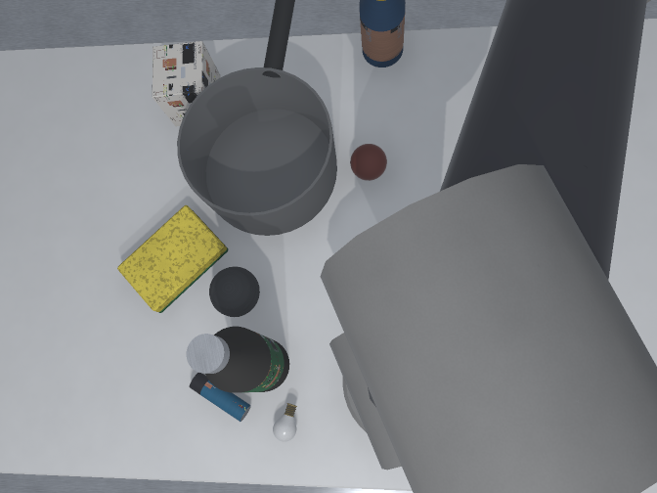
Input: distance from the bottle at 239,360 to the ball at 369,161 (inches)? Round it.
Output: 11 in
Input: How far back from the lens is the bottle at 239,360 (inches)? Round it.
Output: 20 in
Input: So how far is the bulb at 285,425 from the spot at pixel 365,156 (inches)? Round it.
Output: 12 in
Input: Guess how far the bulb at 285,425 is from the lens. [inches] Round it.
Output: 25 in
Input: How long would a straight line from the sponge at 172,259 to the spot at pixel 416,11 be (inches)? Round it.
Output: 42 in
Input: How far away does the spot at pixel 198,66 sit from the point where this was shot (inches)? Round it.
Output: 27 in
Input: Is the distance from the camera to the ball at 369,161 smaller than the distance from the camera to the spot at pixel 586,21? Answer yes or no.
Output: no
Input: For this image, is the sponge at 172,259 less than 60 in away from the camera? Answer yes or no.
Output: yes
